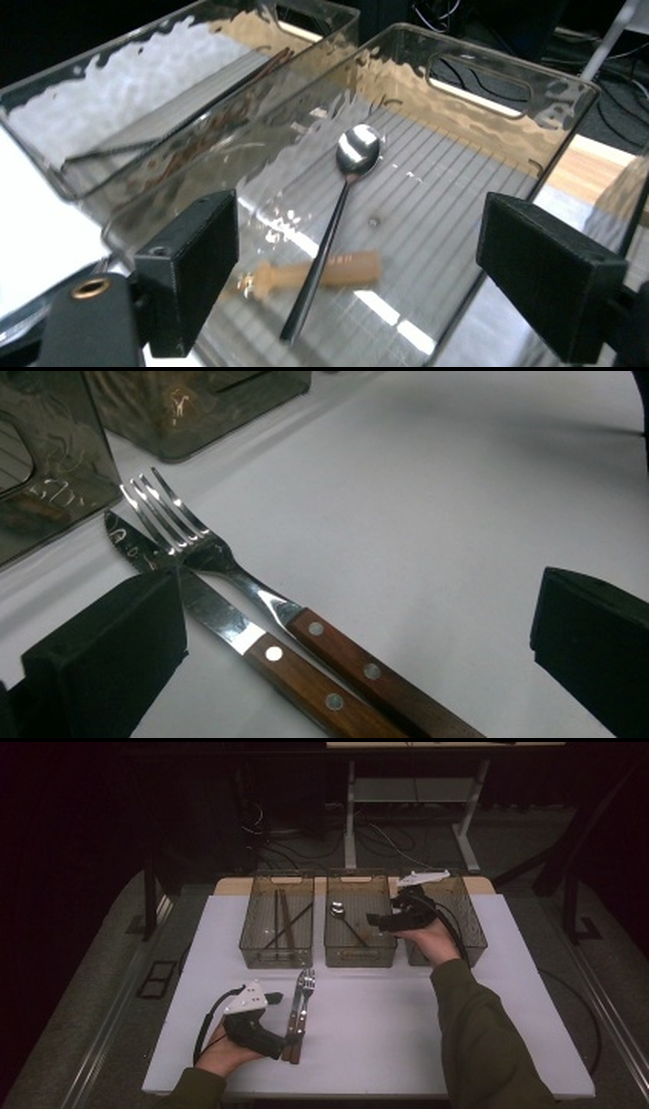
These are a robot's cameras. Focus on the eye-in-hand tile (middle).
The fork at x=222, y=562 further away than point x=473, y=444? No.
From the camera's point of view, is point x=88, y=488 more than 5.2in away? Yes.
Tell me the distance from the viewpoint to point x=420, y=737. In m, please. 0.119m.
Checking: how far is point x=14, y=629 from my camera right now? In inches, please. 5.4in.
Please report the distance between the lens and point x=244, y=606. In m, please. 0.156m.
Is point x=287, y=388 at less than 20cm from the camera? No.
